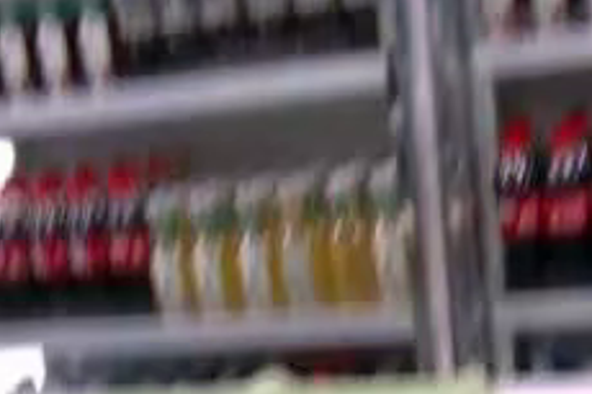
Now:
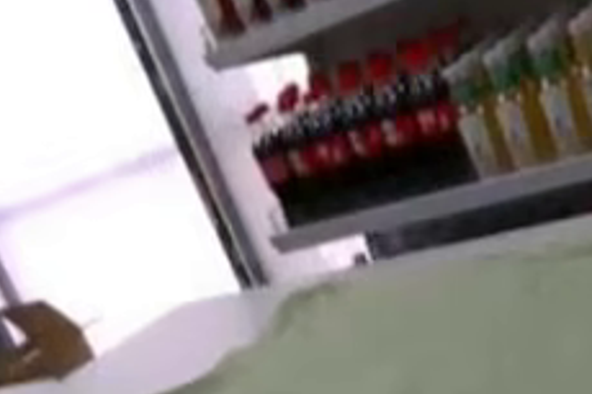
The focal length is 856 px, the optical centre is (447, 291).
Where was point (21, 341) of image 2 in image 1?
out of view
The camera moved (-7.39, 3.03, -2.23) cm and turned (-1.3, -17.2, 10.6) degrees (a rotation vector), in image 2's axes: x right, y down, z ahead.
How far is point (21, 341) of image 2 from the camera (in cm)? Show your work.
Same point in image 1: out of view, so can't triangulate
Estimated depth ≈ 320.5 cm
